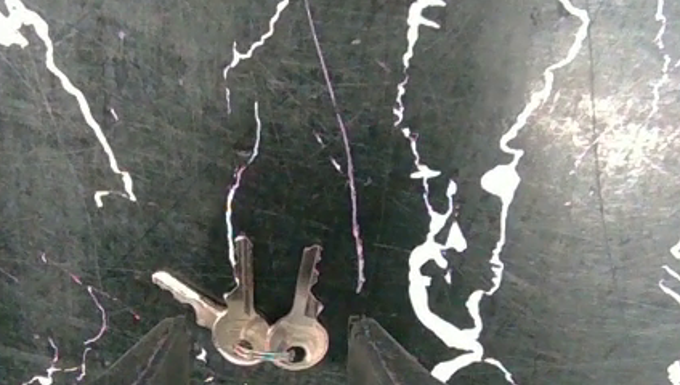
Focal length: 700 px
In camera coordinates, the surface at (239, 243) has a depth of 156 millimetres.
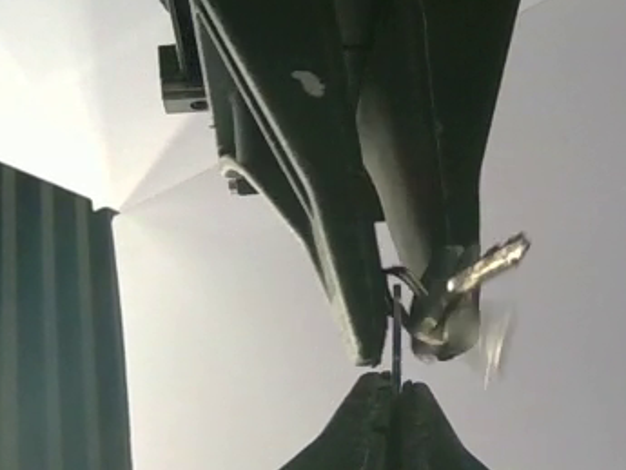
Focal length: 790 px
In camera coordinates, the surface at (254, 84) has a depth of 128 millimetres.
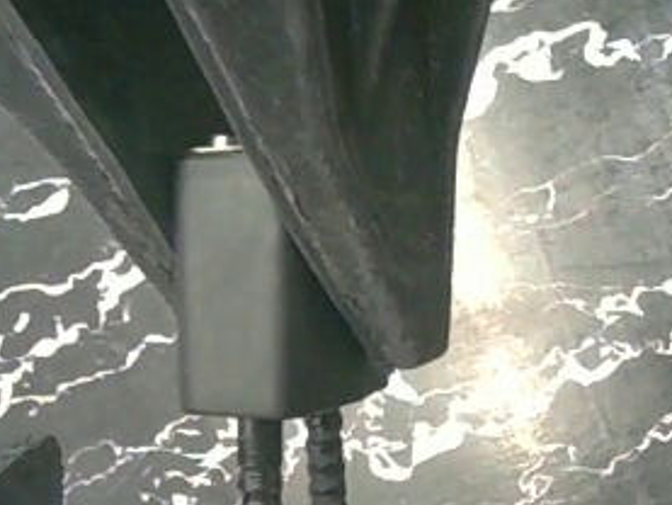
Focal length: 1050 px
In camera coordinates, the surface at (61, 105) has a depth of 109 millimetres.
